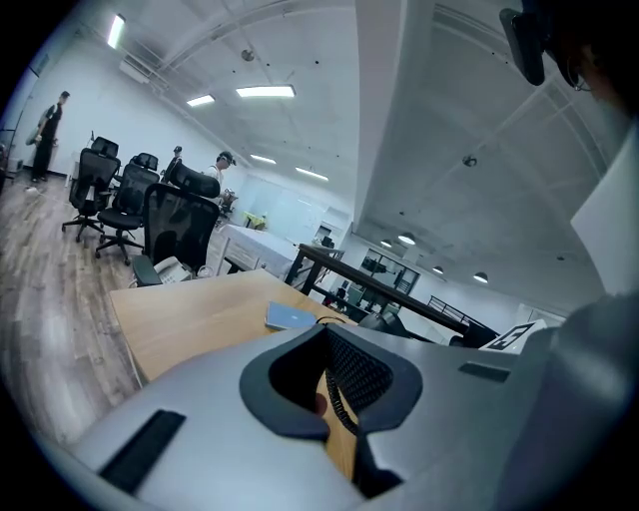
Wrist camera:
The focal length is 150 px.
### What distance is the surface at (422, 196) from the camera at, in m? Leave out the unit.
3.285

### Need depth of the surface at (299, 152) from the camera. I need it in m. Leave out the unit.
4.322

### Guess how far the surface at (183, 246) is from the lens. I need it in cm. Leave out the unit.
74.1

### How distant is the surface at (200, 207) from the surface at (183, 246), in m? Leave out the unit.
0.272

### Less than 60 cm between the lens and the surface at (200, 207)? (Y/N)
N.

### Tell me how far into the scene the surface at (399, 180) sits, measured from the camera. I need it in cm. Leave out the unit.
327.1

